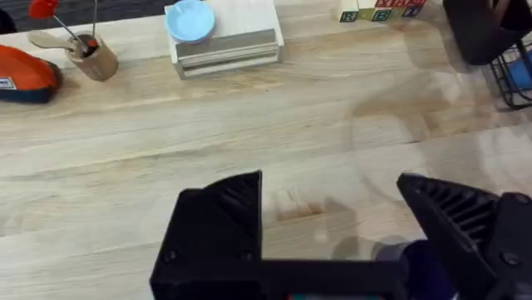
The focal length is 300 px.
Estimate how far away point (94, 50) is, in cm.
48.9
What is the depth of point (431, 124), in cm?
51.9
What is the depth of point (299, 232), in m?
0.467
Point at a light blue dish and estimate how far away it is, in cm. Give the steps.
Pixel: (189, 20)
Edges: (165, 21), (214, 21)
Apparent size = 214 - 165 = 49 px
Real size: about 8.0 cm
Depth = focal length * real size / apparent size = 300 * 8.0 / 49 = 49.0 cm
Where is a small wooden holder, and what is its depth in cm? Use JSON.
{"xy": [98, 65], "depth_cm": 49.8}
